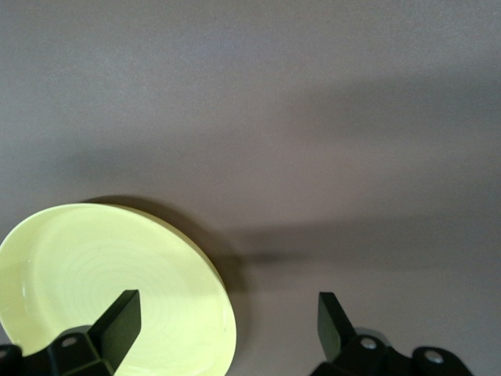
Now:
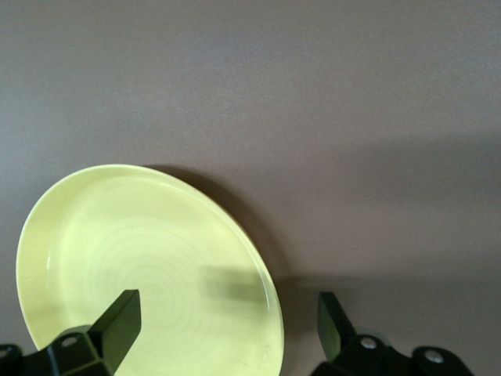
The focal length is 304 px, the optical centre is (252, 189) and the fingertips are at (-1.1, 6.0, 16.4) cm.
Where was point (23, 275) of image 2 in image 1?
[1, 306]
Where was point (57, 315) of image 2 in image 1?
[40, 330]
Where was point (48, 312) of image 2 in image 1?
[31, 329]
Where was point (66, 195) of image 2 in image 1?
[30, 234]
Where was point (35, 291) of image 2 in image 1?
[15, 315]
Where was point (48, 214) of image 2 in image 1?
[14, 252]
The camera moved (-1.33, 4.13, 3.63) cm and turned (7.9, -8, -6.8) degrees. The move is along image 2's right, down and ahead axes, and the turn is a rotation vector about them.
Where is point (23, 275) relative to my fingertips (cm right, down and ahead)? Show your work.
Match in image 1: (1, 306)
Lens distortion: small
With the camera's turn undone = (1, 306) rotated by (-7.9, 8, 6.8) degrees = (41, 314)
Parallax in y = 314 - 275 = 39 px
Pixels from centre = 314 - 189 = 125 px
Depth = (focal length * move down - pixels from centre * move ahead) / parallax = (304 * 4.13 - 125 * 3.63) / 39 = (1255.52 - 453.75) / 39 = 801.77 / 39 = 20.6 cm
Right of the camera ~ -15.7 cm
Down from the camera ~ 5.9 cm
From the fingertips = (right, down, depth) - fingertips = (-15.7, 5.9, 20.6) - (-1.1, 6.0, 16.4) = (-14.6, -0.1, 4.2) cm
Between the fingers? no
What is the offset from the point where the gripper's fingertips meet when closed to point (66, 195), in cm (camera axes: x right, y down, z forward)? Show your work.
Match in image 1: (30, 234)
Lens distortion: small
With the camera's turn undone = (30, 234) rotated by (-7.9, 8, 6.8) degrees = (79, 249)
Parallax in y = 249 - 195 = 54 px
Pixels from centre = 249 - 189 = 60 px
Depth = (focal length * move down - pixels from centre * move ahead) / parallax = (304 * 4.13 - 60 * 3.63) / 54 = (1255.52 - 217.8) / 54 = 1037.72 / 54 = 19.2 cm
Right of the camera = (x - centre x) * depth / focal length = (66 - 252) * 19.2 / 304 = -11.7 cm
Down from the camera = (y - centre y) * depth / focal length = (195 - 189) * 19.2 / 304 = 0.4 cm
From the fingertips = (right, down, depth) - fingertips = (-11.7, 0.4, 19.2) - (-1.1, 6.0, 16.4) = (-10.6, -5.6, 2.8) cm
Between the fingers? no
